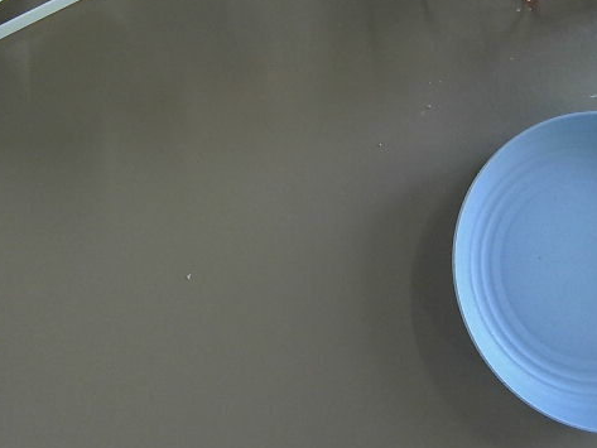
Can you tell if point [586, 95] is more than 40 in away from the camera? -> nope
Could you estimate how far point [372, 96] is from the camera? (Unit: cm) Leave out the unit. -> 44.3
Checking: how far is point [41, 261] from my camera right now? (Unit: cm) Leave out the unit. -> 41.2
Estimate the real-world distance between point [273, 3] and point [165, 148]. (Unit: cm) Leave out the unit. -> 14.0
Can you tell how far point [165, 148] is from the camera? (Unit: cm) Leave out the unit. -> 42.7
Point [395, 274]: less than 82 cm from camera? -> yep
